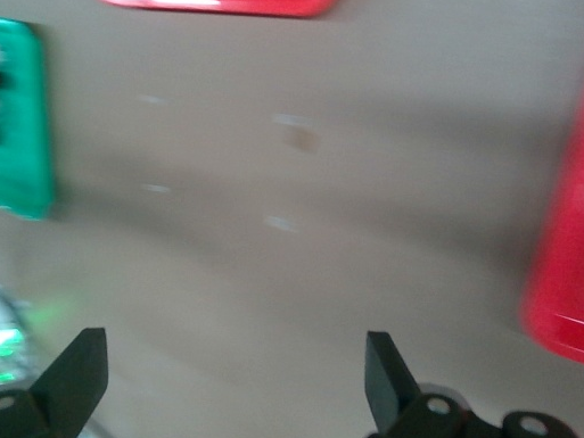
how far in front of the tool tip is the plain red tray near x=578, y=292, along the approach
Round it. Don't use digits.
Twenty-three centimetres
Does the plain red tray near x=578, y=292 lie on the left-hand or right-hand side of the gripper?
Right
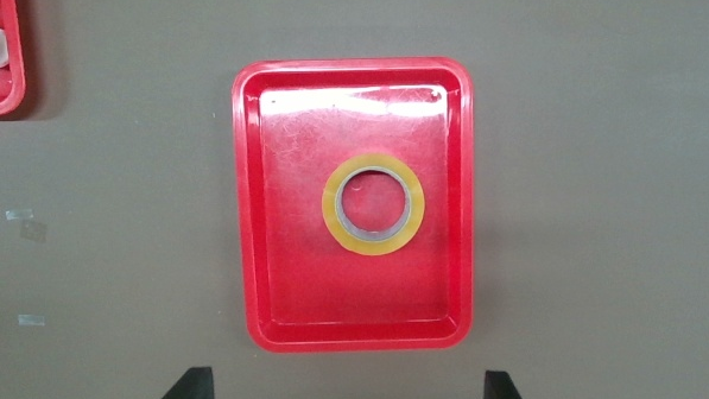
how far in front of the tool tip is the tape near x=371, y=242, along the approach
Round it. Don't use digits.
Thirty-four centimetres
Does the plain red tray near x=306, y=116 lie on the left-hand or right-hand side of the gripper?
Left
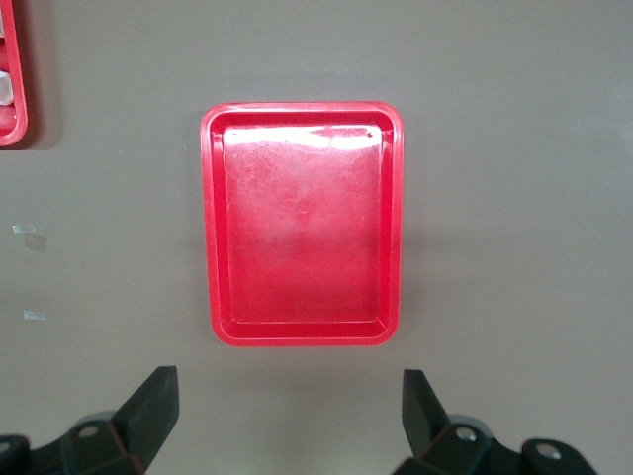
how far in front of the tool tip is the plain red tray near x=302, y=177, along the approach
Round it. Don't use digits.
Thirty-eight centimetres
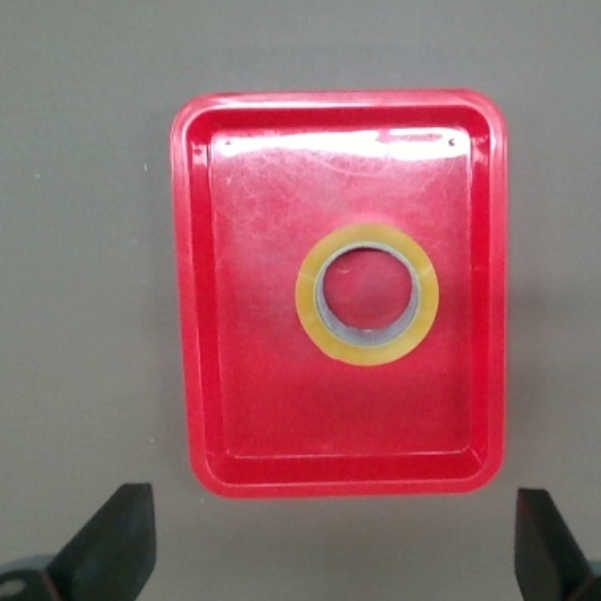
how far in front of the tool tip is the plain red tray near x=275, y=172, along the approach
Round it. Don't use digits.
Thirty-six centimetres
